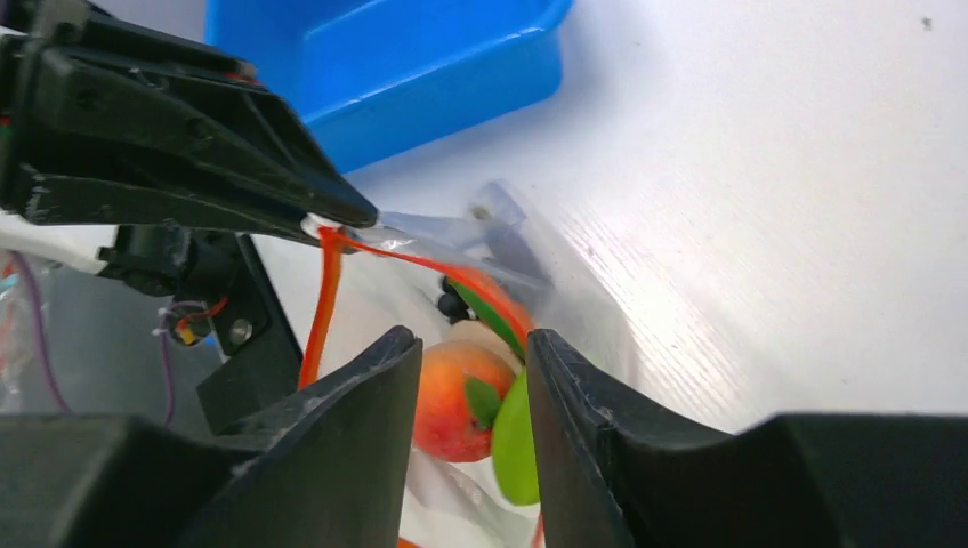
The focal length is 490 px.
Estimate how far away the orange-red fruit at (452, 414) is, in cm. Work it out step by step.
Real span ≈ 7.0 cm
Opposite edges: (438, 457), (476, 344)
Apparent span = √((476 - 438)² + (457 - 344)²) = 119 px
Distance = focal length · real span / apparent span = 490 · 7.0 / 119 = 28.8 cm
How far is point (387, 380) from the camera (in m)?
0.113
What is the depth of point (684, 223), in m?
0.422
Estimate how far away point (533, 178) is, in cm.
48.6
